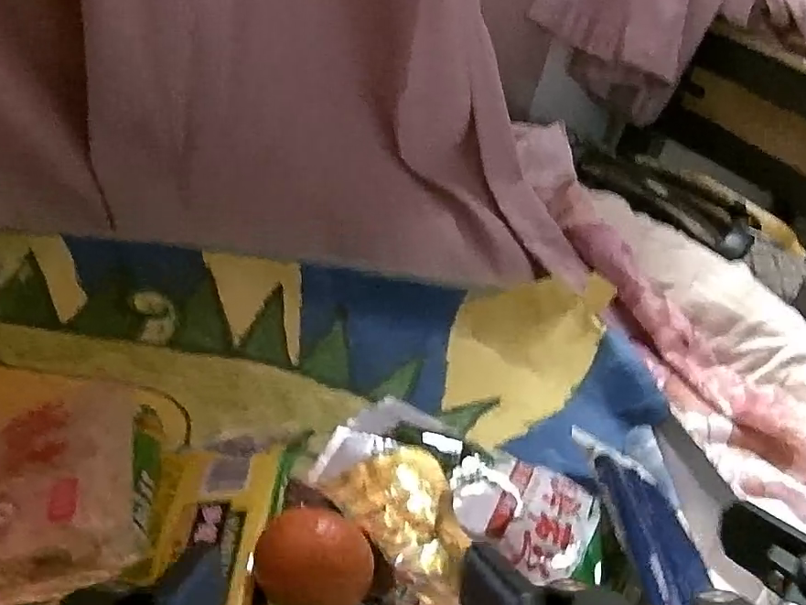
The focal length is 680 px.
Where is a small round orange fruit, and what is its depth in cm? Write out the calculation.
Position in the image: (315, 559)
Edge pixels: (254, 550), (372, 571)
Apparent size = √((372 - 254)² + (571 - 550)²) = 120 px
True size ≈ 3.3 cm
Depth = focal length × true size / apparent size = 680 × 3.3 / 120 = 18.7 cm
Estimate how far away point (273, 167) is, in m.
0.447
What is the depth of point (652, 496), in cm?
25.3
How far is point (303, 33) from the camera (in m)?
0.410
